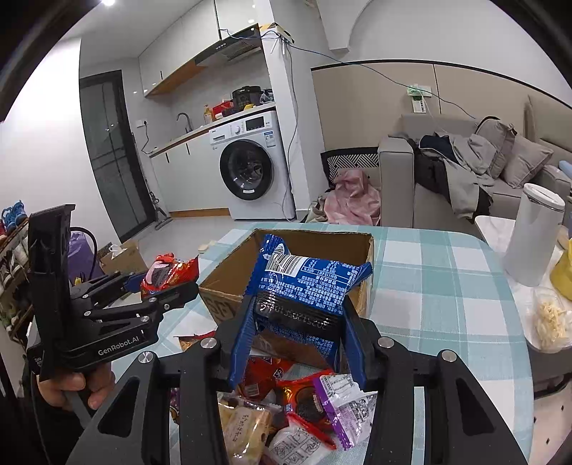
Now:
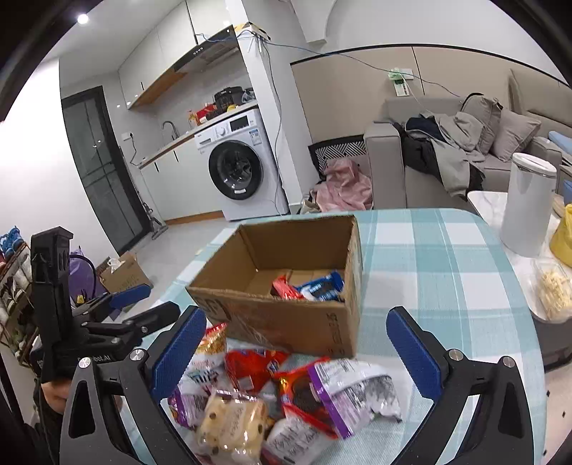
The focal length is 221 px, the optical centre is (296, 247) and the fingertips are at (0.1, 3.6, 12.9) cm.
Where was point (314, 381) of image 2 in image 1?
[318, 393]
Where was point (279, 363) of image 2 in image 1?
[284, 371]
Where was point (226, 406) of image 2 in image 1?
[231, 412]
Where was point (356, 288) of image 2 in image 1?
[367, 304]
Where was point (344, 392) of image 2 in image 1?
[349, 406]
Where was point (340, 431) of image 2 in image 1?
[342, 442]
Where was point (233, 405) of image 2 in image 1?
[239, 411]
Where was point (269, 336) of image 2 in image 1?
[275, 344]
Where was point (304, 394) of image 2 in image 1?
[306, 404]
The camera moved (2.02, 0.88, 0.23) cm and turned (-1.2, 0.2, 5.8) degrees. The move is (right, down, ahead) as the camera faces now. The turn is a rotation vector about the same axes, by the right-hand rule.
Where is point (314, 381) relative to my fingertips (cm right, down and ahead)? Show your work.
Same point in image 1: (318, 393)
Lens distortion: too large to triangulate
Depth: about 19.1 cm
Right of the camera: about 1.8 cm
Down from the camera: about 13.4 cm
From the fingertips = (right, down, depth) - fingertips = (1.8, 13.4, 19.1) - (0.1, 3.6, 12.9) = (1.7, 9.8, 6.2) cm
Would closing now pinch that exact spot? no
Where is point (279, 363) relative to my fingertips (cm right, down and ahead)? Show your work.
Same point in image 1: (284, 371)
Lens distortion: too large to triangulate
Depth: about 25.2 cm
Right of the camera: about -2.1 cm
Down from the camera: about 14.7 cm
From the fingertips = (right, down, depth) - fingertips = (-2.1, 14.7, 25.2) - (0.1, 3.6, 12.9) = (-2.2, 11.1, 12.3) cm
Would closing now pinch that exact spot? no
